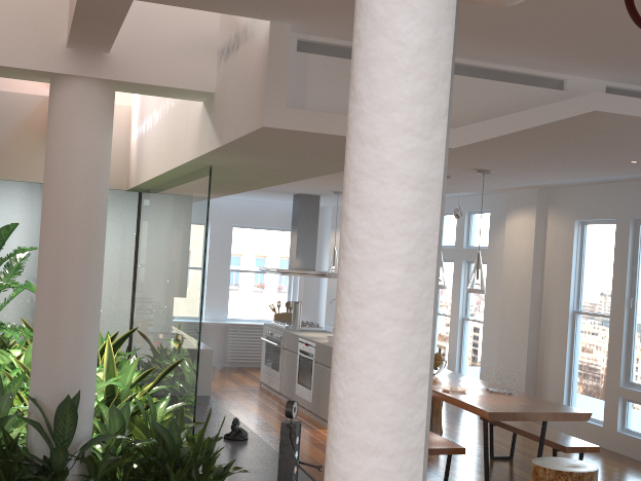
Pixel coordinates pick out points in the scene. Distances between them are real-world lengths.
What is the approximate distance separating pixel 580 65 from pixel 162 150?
341 centimetres

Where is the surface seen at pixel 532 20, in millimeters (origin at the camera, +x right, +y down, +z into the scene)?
(818, -850, 3495)

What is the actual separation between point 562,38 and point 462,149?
236 cm

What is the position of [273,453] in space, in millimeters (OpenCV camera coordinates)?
(-321, 1470, 6275)

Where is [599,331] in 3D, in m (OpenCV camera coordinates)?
(2.93, 0.96, 9.45)

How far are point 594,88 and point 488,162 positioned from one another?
2.30 meters

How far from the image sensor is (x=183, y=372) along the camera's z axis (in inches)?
240

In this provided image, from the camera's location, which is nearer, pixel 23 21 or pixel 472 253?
pixel 23 21

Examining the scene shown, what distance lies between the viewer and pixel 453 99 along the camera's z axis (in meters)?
4.22

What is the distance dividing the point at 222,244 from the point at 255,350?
5.62 feet

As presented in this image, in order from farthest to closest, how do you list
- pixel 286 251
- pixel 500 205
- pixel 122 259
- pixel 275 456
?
1. pixel 286 251
2. pixel 500 205
3. pixel 122 259
4. pixel 275 456

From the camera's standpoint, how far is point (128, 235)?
9057 millimetres

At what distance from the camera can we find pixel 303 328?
1132cm

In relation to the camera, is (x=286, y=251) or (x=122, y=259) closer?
(x=122, y=259)

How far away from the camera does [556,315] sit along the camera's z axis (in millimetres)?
10103

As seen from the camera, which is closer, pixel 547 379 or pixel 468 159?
pixel 468 159

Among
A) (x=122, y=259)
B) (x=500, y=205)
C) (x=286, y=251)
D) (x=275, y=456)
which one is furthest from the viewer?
(x=286, y=251)

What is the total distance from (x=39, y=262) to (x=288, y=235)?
9605 mm

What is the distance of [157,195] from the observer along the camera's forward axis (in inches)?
310

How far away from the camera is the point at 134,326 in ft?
29.1

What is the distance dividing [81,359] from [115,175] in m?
4.47

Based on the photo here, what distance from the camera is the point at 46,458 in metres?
4.65

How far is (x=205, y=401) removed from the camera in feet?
27.2
